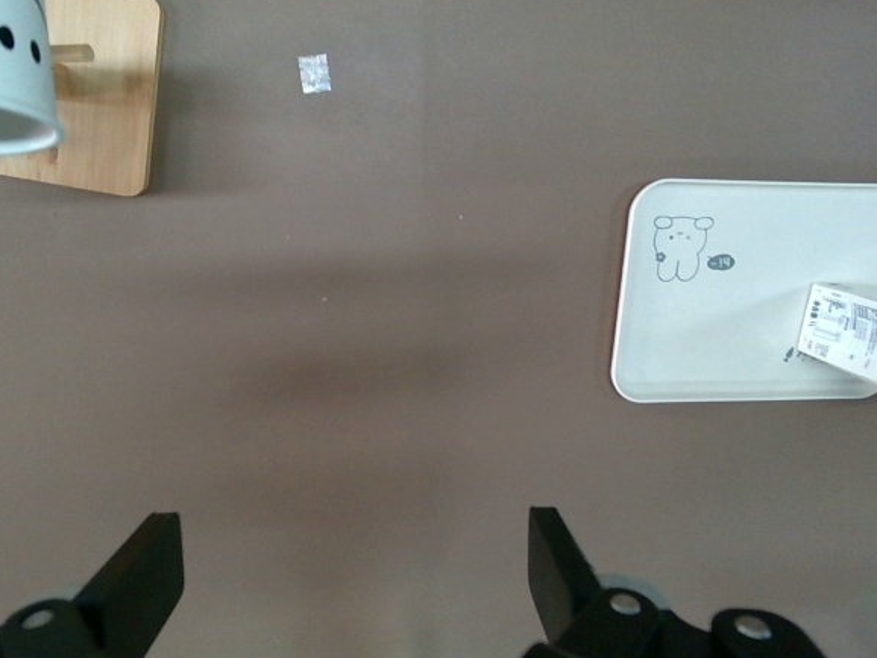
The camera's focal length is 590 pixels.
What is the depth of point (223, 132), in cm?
49.3
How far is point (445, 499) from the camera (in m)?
0.596
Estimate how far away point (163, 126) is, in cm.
48.7
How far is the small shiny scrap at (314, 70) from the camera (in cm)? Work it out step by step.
Physical size ≈ 3.2 cm
Endpoints: (312, 54), (317, 93)
Size in pixels = √((317 - 312)² + (93 - 54)²) = 39 px
Distance from the camera = focal length · physical size / size in pixels = 590 · 3.2 / 39 = 48.4 cm
